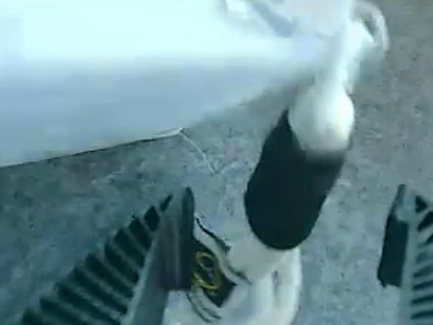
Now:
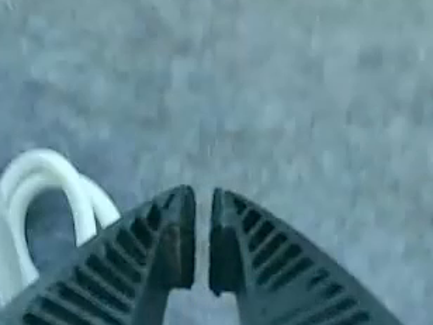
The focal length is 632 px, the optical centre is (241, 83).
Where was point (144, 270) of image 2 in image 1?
on the gripper
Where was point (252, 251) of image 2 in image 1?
on the gripper
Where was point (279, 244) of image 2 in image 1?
on the gripper
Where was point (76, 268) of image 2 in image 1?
on the gripper
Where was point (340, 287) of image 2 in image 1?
on the gripper
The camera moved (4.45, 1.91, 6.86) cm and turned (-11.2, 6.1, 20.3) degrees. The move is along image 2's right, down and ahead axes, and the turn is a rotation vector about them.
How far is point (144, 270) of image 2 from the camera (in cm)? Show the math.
Match in image 1: it moves with the camera, so can't triangulate
Depth by eye ≈ 10.3 cm
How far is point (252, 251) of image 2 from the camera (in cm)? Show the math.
Match in image 1: it moves with the camera, so can't triangulate
Depth by eye ≈ 10.9 cm
